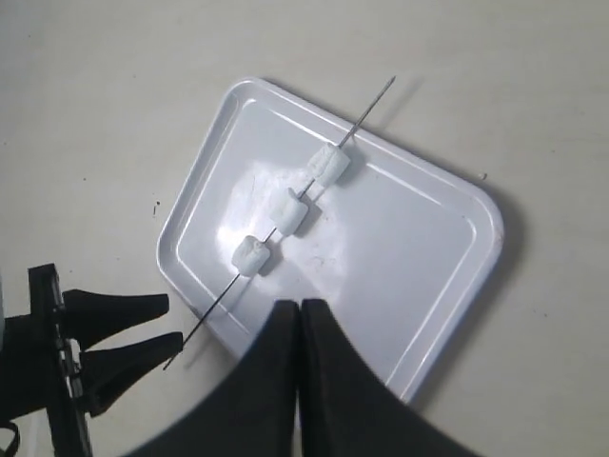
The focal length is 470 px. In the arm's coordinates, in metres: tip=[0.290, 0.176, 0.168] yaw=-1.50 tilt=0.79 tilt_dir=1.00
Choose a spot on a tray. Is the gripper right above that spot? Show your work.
Tray: at (398, 243)
Where the gripper would land: (501, 290)
Gap right in the image ≈ -0.060 m
Gap up in the image ≈ 0.025 m
Image right, in the arm's axes = (cos(yaw), sin(yaw)) = (cos(-1.50), sin(-1.50)) = (0.071, -0.997)
Image up, in the arm's axes = (-sin(yaw), cos(yaw)) = (0.997, 0.071)
Move = gap right × image right + gap up × image up = -0.060 × (0.071, -0.997) + 0.025 × (0.997, 0.071) = (0.021, 0.062) m
Goal = tip + move = (0.290, 0.176) + (0.021, 0.062) = (0.311, 0.238) m
Length of the move = √(0.021² + 0.062²) = 0.065 m
Lined up (within 0.02 m)? 0.065 ≥ 0.02, so no
